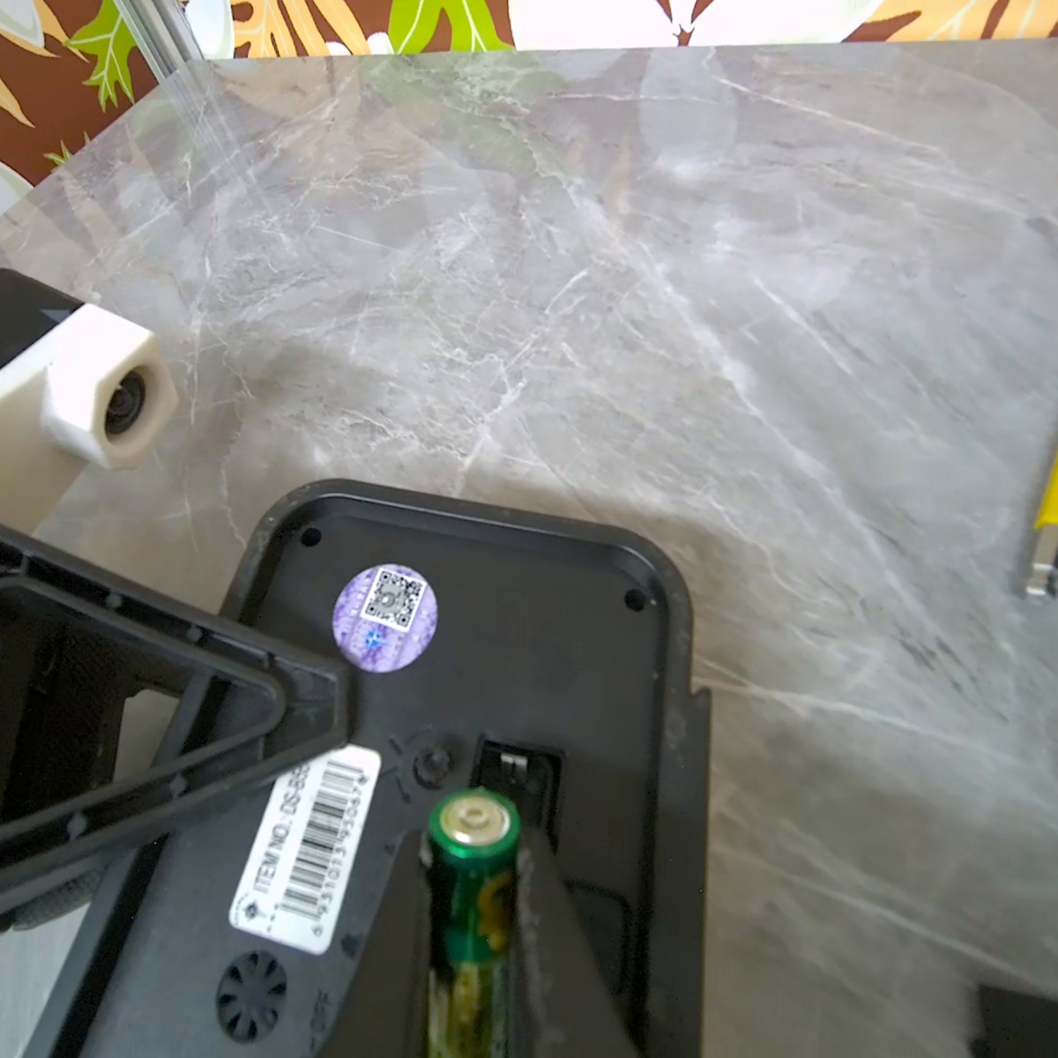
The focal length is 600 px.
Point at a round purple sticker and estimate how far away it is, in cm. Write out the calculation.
Location: (383, 611)
Edge pixels: (340, 648), (430, 587)
Apparent size = √((430 − 340)² + (648 − 587)²) = 109 px
Physical size ≈ 2.4 cm
Distance from the camera = focal length × physical size / apparent size = 600 × 2.4 / 109 = 13.2 cm
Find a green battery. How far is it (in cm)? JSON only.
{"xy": [478, 824], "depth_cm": 8.2}
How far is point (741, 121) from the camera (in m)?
0.273
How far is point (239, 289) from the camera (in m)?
0.310
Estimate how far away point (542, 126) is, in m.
0.315
